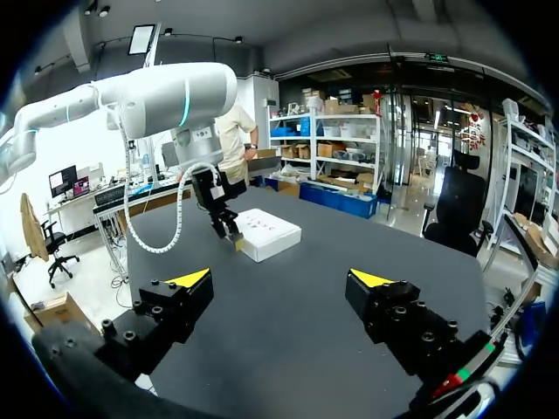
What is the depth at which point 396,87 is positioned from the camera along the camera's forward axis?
2.70 metres

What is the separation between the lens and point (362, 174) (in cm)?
265.2

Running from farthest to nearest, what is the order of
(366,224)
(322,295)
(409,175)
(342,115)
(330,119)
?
(409,175)
(330,119)
(342,115)
(366,224)
(322,295)

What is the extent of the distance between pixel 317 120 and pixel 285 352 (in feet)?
11.02

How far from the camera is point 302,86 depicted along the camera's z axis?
3691 millimetres

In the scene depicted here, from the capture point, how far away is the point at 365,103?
2141 millimetres

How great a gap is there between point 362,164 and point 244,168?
68.89 inches

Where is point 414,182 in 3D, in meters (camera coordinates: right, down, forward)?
(3.781, -0.801, 4.201)

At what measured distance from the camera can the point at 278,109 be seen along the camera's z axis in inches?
151.88

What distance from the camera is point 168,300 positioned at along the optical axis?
6.3 cm

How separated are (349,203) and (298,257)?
222.0 cm

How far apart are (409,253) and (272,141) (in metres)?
3.92

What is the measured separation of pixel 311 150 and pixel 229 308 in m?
3.16

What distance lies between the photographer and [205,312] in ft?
0.84

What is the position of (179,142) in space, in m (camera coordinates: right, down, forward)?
(-0.193, -0.128, 0.294)

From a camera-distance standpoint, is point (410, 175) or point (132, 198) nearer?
point (132, 198)

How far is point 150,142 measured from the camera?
46.25 inches

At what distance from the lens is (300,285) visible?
0.32 meters

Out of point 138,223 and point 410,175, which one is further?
point 410,175

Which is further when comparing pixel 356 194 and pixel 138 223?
pixel 356 194

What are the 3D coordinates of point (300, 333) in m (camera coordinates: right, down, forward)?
(0.029, 0.182, 0.227)

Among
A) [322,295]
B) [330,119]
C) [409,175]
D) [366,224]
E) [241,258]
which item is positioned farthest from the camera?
[409,175]

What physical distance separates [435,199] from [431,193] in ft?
1.65
